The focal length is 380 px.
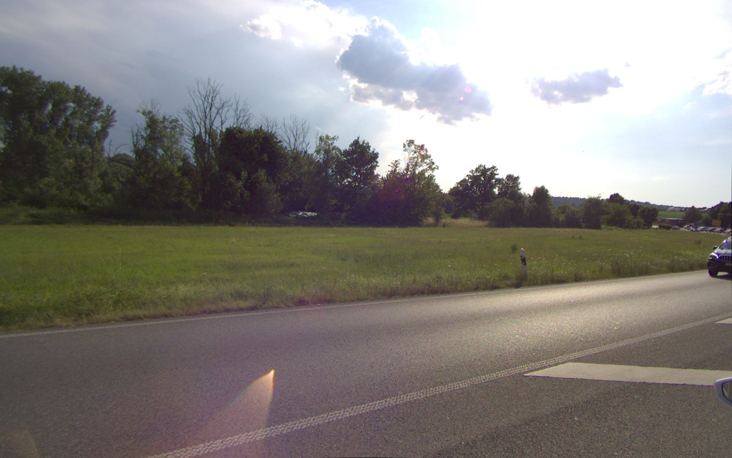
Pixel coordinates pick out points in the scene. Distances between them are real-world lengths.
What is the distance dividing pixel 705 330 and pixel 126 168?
4409cm

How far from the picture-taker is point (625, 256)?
17136 mm

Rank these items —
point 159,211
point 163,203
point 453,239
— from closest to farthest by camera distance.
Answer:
point 453,239 < point 159,211 < point 163,203

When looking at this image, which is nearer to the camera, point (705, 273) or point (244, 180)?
point (705, 273)

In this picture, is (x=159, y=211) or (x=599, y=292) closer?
(x=599, y=292)

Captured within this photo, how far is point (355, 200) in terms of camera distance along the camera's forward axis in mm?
53488

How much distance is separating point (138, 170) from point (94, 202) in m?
5.80

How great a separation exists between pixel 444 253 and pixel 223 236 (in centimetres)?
1536

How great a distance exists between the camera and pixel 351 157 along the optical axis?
5851cm

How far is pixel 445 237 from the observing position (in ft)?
88.8

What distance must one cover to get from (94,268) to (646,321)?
13.5 metres

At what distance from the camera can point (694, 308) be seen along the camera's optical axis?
7.65 m

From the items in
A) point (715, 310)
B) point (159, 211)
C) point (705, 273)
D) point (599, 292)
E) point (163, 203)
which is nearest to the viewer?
point (715, 310)

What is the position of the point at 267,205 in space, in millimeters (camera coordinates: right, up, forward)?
(-12200, 3050, 44946)

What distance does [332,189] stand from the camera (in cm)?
5541

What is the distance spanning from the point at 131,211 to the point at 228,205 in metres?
9.98

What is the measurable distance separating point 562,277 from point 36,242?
22.8 metres

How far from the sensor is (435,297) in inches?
323

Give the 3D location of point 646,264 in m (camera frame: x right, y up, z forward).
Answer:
(11.73, -1.32, 15.84)

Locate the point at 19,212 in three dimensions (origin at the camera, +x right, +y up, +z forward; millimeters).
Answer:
(-29305, 1577, 31503)

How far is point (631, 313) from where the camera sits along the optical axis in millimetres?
7027

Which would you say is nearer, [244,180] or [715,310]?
[715,310]

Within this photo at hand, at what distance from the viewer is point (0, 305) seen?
5.43 metres
